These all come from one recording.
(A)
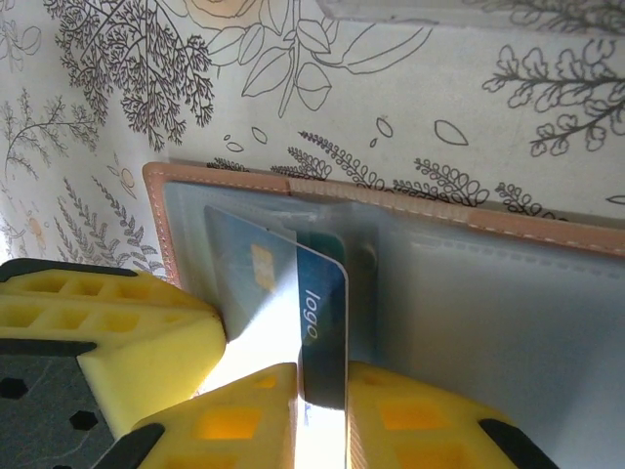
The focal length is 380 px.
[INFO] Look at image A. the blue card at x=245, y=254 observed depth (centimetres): 10.4
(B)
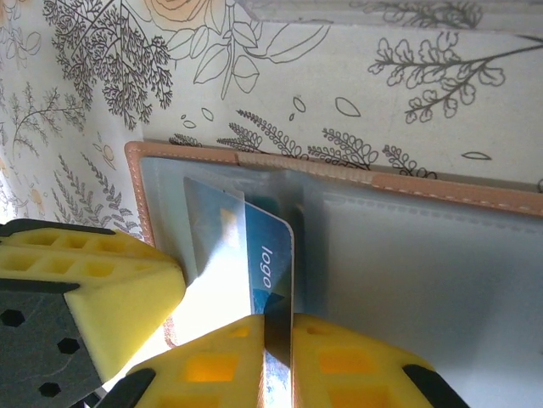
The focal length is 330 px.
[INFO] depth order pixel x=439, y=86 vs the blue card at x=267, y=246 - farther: blue card at x=267, y=246
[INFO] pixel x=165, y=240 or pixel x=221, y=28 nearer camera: pixel x=221, y=28
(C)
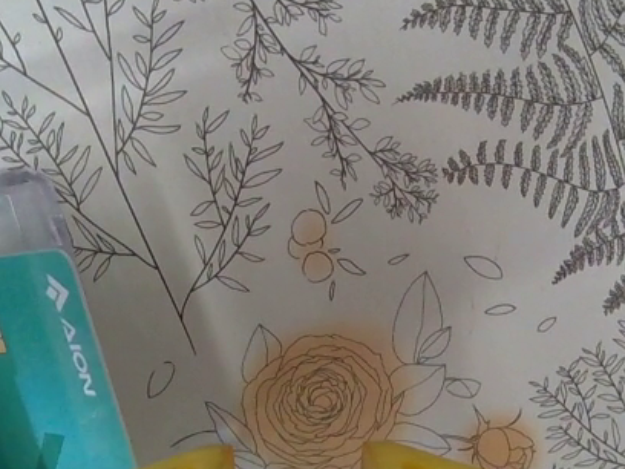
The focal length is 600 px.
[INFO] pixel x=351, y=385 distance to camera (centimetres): 16.2
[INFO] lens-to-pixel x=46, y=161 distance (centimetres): 13.9
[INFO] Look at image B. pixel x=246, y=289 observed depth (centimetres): 10.8
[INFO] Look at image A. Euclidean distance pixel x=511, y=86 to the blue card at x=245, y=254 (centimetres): 7.2
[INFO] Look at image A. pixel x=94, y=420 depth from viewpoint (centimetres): 9.4
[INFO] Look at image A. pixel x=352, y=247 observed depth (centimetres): 8.4
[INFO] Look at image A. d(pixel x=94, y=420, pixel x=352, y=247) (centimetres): 7.7
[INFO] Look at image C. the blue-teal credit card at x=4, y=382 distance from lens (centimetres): 9.4
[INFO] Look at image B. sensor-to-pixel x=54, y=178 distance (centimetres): 20.2
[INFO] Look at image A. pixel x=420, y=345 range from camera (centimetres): 8.6
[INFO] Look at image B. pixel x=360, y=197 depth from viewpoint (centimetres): 8.0
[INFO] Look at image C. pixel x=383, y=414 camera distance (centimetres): 16.6
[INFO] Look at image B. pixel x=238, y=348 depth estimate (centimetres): 7.1
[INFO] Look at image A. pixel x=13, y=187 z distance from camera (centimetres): 22.0
